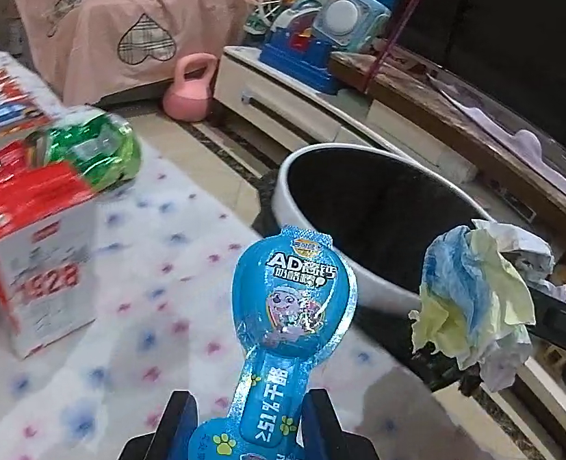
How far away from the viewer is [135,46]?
50.47 inches

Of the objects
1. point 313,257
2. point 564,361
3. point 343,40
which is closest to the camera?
point 313,257

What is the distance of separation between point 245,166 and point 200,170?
0.158 m

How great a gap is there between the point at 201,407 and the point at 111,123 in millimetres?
220

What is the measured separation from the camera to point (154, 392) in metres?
0.181

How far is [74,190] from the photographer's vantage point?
0.153 metres

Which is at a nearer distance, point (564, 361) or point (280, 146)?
point (564, 361)

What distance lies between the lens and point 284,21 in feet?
4.323

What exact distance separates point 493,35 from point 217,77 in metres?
0.940

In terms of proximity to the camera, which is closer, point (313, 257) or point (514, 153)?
point (313, 257)

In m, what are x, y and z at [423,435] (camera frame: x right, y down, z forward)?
(0.078, 0.106, 0.199)

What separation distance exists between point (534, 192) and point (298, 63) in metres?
0.762

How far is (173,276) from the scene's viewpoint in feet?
0.799

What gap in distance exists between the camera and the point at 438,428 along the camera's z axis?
0.205 meters

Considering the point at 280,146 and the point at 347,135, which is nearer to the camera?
the point at 347,135

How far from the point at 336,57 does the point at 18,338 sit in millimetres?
1083

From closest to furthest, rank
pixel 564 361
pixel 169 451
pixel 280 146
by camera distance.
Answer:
1. pixel 169 451
2. pixel 564 361
3. pixel 280 146

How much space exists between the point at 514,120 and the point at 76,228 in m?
1.076

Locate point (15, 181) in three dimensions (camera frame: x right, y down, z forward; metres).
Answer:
(-0.108, -0.024, 0.147)

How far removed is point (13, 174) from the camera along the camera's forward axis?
0.168m

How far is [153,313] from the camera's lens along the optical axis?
0.218 m

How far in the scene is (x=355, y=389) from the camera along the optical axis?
212 millimetres

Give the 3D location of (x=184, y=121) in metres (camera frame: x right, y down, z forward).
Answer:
(-0.362, -0.417, 1.533)
